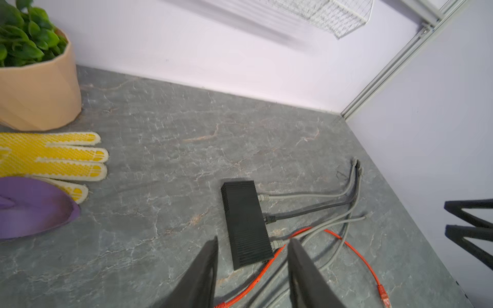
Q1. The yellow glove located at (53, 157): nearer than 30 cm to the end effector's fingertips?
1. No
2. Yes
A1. 1

